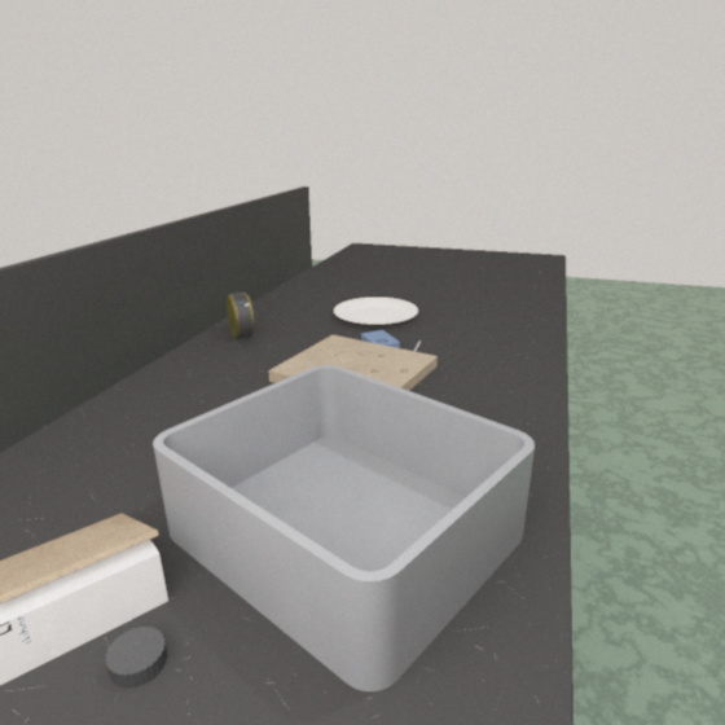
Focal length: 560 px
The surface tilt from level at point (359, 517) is 0°.
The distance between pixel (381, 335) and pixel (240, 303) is 0.27 m.
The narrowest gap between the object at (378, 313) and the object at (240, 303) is 0.18 m.
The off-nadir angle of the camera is 67°.
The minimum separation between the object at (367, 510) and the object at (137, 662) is 0.07 m.
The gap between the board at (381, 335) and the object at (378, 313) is 0.03 m.
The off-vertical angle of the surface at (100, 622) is 0°.
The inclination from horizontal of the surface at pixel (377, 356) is 1°.
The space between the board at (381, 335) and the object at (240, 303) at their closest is 0.20 m.
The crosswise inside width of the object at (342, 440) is 0.23 m.
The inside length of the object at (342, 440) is 0.27 m.
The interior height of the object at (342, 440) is 0.10 m.
